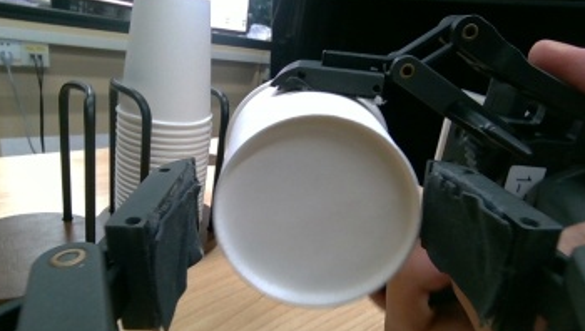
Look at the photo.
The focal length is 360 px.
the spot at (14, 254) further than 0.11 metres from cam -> Yes.
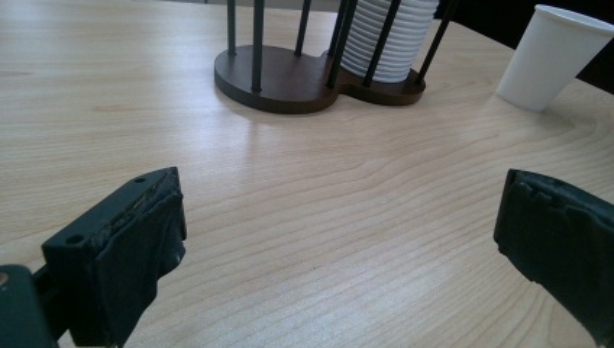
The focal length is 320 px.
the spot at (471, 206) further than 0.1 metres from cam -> Yes.
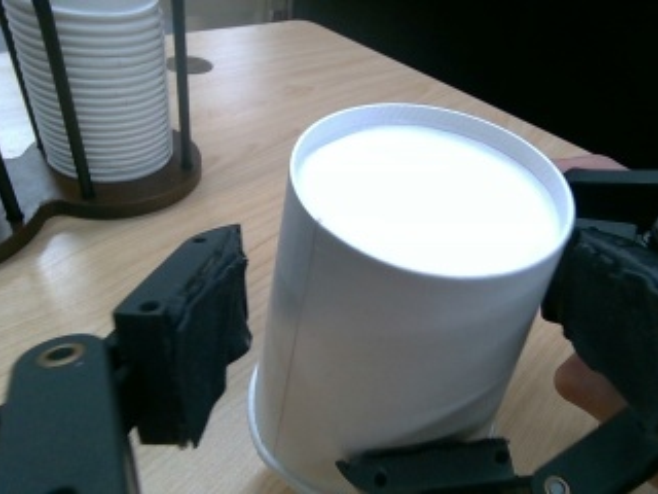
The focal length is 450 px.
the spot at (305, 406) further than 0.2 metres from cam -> No.
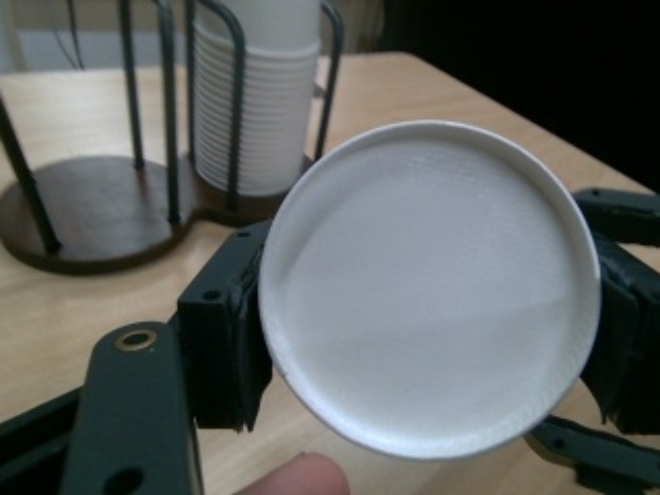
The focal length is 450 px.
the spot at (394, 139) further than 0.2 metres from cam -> No.
